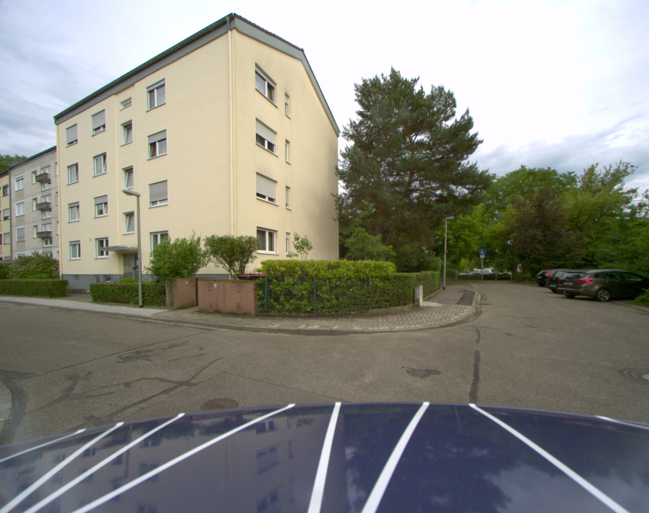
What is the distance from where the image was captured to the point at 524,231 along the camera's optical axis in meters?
22.9

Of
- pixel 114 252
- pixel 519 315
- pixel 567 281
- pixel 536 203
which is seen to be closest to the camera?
pixel 519 315

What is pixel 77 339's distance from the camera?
6667mm

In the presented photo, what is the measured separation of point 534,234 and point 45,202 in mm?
47092

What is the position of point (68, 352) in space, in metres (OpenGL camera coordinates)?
(-5.23, -1.99, -5.55)

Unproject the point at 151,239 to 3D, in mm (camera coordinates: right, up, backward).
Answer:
(-9921, 951, -15736)

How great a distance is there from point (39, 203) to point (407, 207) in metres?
35.8

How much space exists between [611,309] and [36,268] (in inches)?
1357

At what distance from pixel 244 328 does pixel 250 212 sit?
735cm

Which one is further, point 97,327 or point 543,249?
point 543,249

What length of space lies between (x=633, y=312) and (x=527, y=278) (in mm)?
15841

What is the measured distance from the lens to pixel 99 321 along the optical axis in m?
9.30

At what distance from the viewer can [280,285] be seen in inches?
357

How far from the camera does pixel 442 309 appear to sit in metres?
9.50

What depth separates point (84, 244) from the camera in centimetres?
1931

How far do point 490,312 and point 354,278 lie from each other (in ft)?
19.1

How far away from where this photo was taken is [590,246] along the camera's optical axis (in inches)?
921

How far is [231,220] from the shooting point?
12.4 m

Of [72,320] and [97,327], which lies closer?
[97,327]

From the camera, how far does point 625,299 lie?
12.4 m

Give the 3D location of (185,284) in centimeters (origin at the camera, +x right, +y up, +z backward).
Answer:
(-521, -110, -1011)

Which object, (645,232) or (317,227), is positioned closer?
(645,232)

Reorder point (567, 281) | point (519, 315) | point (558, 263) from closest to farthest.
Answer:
point (519, 315) < point (567, 281) < point (558, 263)
